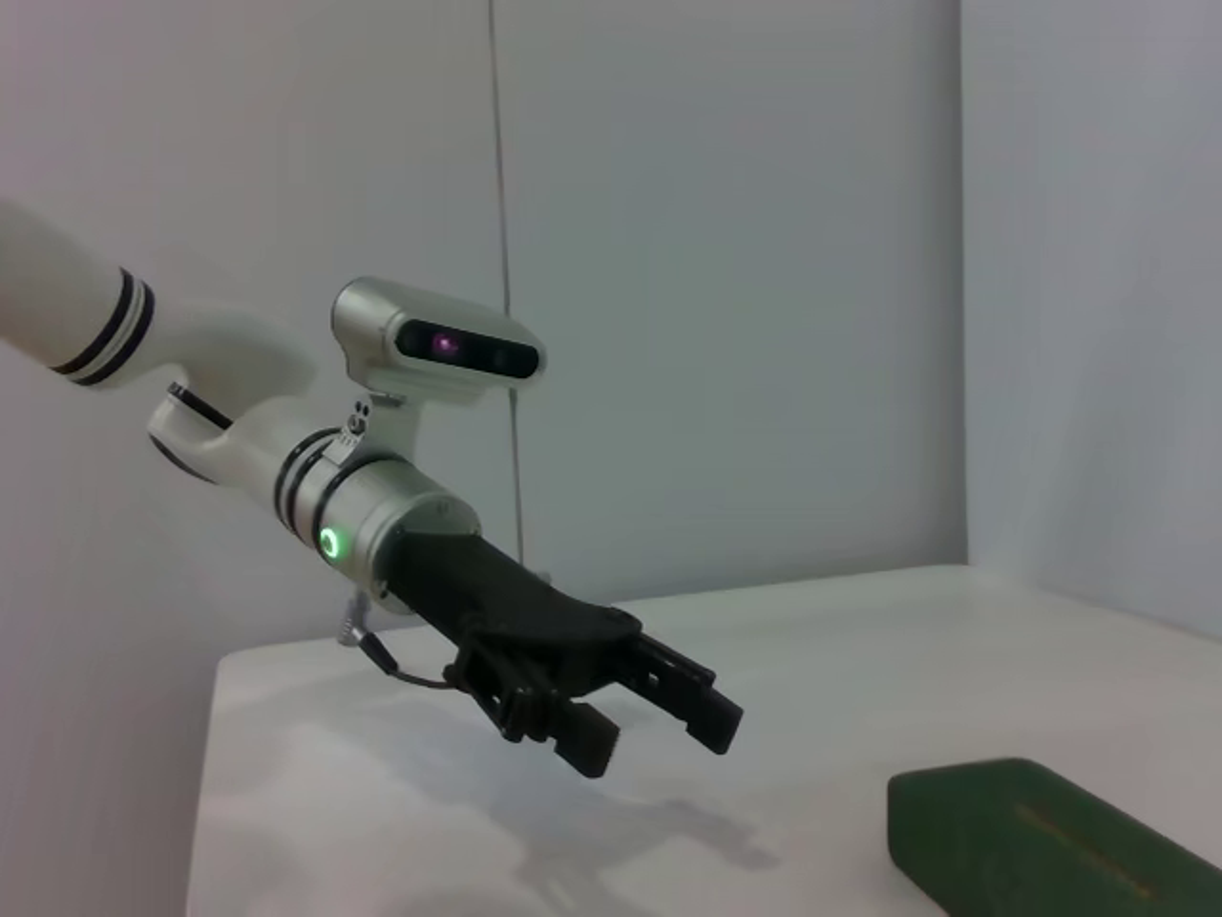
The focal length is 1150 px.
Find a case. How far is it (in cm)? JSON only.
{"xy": [1051, 849], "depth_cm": 38.7}
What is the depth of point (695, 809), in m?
0.517
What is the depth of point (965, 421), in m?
0.965
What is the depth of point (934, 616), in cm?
83.8
